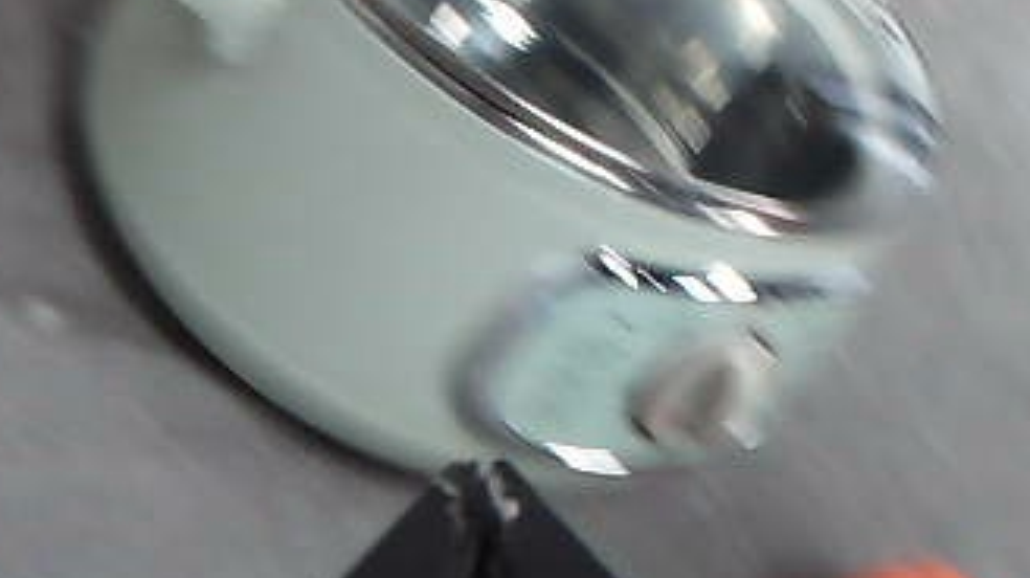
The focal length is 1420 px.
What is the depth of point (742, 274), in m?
0.36
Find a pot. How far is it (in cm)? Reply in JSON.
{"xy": [507, 127], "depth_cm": 33.2}
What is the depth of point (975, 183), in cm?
74.7
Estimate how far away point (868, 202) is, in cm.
40.0
